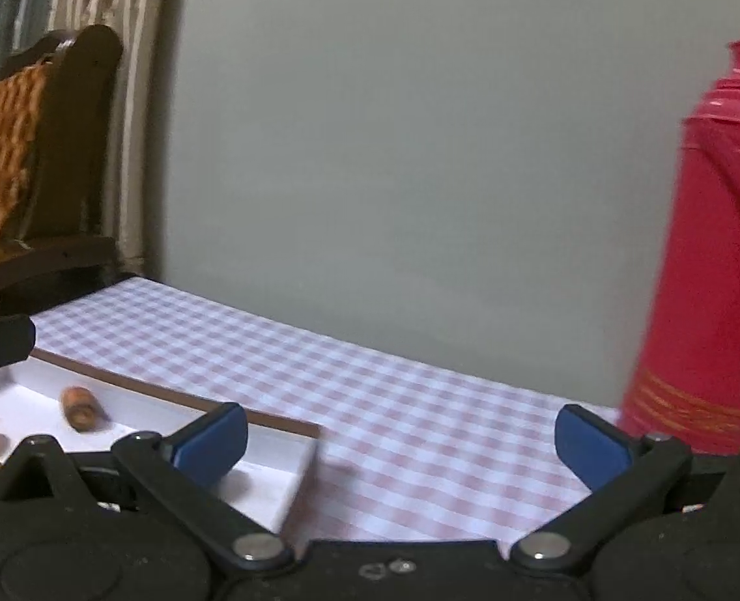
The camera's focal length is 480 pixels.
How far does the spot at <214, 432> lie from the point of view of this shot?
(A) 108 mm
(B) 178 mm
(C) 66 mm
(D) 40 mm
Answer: A
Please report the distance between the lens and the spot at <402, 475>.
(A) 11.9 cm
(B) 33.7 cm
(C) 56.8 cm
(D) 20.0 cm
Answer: B
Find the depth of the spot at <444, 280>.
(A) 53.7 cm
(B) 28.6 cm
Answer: A
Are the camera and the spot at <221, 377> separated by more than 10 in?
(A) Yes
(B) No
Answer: A
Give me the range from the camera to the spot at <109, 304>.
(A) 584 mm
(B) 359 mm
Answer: A
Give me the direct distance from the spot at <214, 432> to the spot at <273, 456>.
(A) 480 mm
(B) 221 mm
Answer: B
